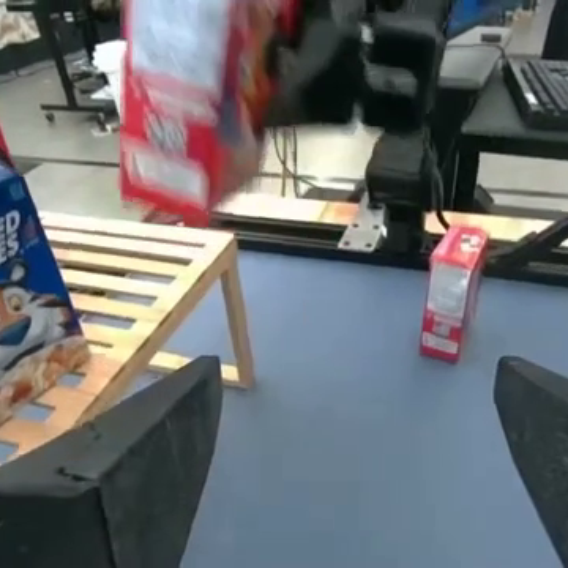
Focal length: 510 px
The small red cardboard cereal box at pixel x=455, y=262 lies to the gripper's right.
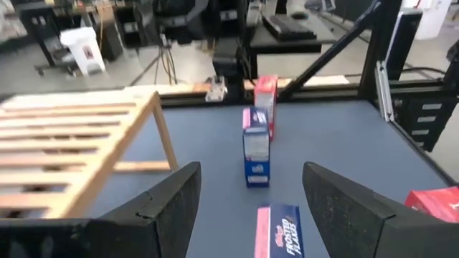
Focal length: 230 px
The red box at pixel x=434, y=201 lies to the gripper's right.
